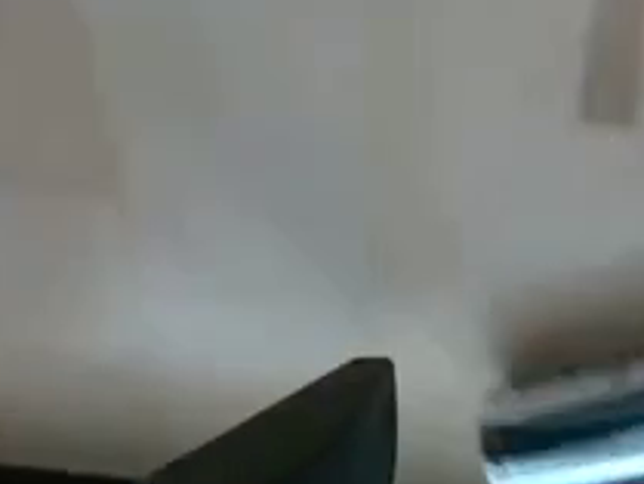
- the point at (226,60) range from camera (cm): 9.7
- the point at (309,57) / the point at (374,47) distance (cm): 0.6
- camera-to-point at (309,57) distance (cm): 9.4
- the point at (451,414) observed depth (cm): 12.9
- the point at (161,171) vs the point at (180,482) nearer: point at (180,482)
- lens-to-point at (362,393) distance (cm): 9.9
- lens-to-point at (374,47) distance (cm): 9.2
- line length the point at (451,414) to the point at (180,482) (cm): 5.5
